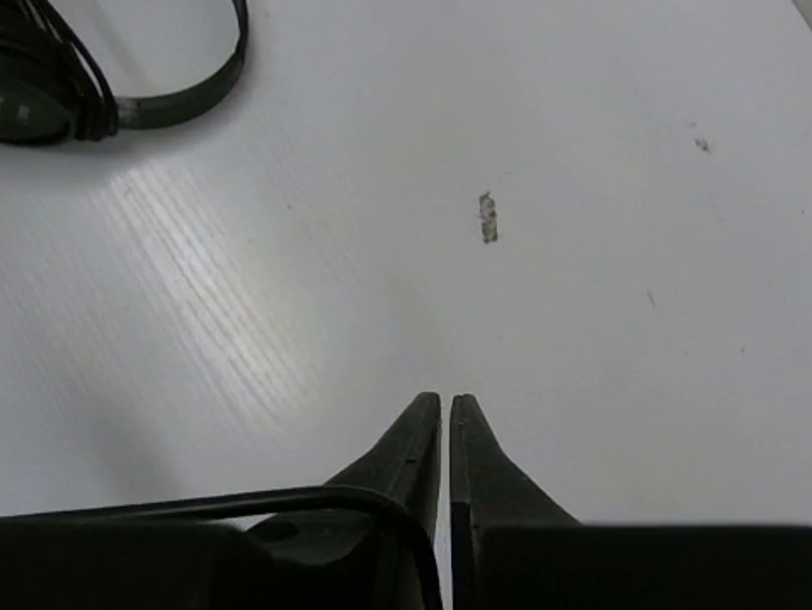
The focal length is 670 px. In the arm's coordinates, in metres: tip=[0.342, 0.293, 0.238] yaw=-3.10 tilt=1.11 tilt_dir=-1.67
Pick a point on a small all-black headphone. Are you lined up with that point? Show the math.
Small all-black headphone: pixel (0, 67)
Going straight down, the gripper lands at: (354, 446)
Gap right in the image: about -0.166 m
Gap up in the image: about 0.157 m
Image right, in the arm's axes = (cos(yaw), sin(yaw)) = (cos(-3.10), sin(-3.10)) = (-0.999, -0.042)
Image up, in the arm's axes = (-sin(yaw), cos(yaw)) = (0.042, -0.999)
Move = gap right * image right + gap up * image up = -0.166 * (-0.999, -0.042) + 0.157 * (0.042, -0.999) = (0.172, -0.150) m
Goal = tip + move = (0.342, 0.293) + (0.172, -0.150) = (0.514, 0.143) m
Length of the move = sqrt(0.172^2 + (-0.150)^2) = 0.228 m
Lined up (within 0.02 m)? 0.228 >= 0.02, so no
